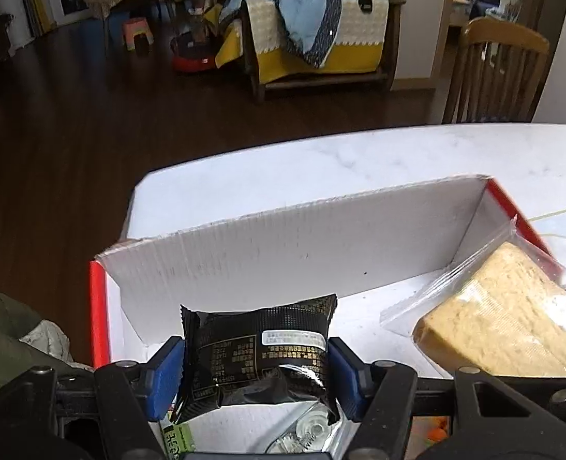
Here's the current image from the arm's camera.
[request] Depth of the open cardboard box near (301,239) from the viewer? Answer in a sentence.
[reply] The camera sees the open cardboard box near (301,239) at a depth of 248 mm.
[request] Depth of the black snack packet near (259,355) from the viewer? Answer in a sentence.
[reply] The camera sees the black snack packet near (259,355) at a depth of 123 mm.
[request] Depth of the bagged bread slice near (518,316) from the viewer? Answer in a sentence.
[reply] The camera sees the bagged bread slice near (518,316) at a depth of 158 mm.
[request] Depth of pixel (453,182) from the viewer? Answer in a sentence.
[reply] The camera sees pixel (453,182) at a depth of 253 mm.
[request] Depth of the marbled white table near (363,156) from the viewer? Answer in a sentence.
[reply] The camera sees the marbled white table near (363,156) at a depth of 448 mm.
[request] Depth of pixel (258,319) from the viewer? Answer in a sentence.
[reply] The camera sees pixel (258,319) at a depth of 131 mm.
